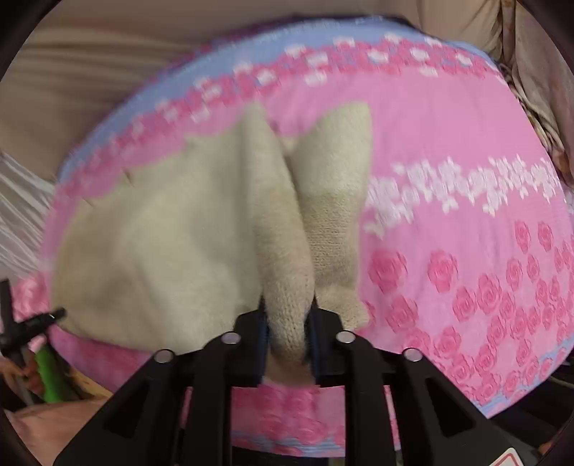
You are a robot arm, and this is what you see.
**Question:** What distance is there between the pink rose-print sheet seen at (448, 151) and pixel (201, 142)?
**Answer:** 32 cm

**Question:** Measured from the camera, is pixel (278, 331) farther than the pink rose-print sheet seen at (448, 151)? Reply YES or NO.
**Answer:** NO

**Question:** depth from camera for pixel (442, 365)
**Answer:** 15 cm

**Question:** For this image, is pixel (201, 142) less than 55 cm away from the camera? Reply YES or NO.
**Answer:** YES

